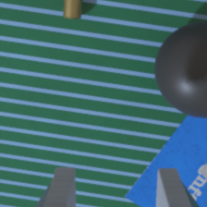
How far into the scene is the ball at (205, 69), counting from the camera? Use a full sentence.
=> Along the camera's viewing axis, the ball at (205, 69) is 5.6 inches out.
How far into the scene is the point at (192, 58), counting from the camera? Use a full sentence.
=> Along the camera's viewing axis, the point at (192, 58) is 5.7 inches out.
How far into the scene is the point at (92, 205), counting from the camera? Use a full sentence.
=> Along the camera's viewing axis, the point at (92, 205) is 9.8 inches out.
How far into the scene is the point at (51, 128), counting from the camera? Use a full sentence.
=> Along the camera's viewing axis, the point at (51, 128) is 8.9 inches out.
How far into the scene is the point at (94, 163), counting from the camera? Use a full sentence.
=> Along the camera's viewing axis, the point at (94, 163) is 9.2 inches out.
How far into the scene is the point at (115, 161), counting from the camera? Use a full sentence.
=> Along the camera's viewing axis, the point at (115, 161) is 9.2 inches out.
